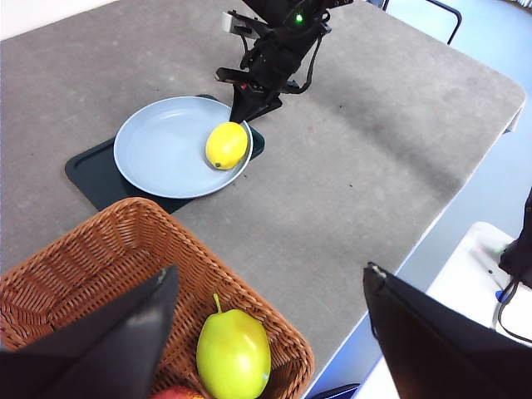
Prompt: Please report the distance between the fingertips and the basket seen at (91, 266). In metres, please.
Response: Roughly 0.381 meters

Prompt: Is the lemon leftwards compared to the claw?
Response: Yep

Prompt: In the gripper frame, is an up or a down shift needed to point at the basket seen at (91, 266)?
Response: Down

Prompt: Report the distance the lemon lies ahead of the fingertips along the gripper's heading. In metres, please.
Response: Roughly 0.424 meters

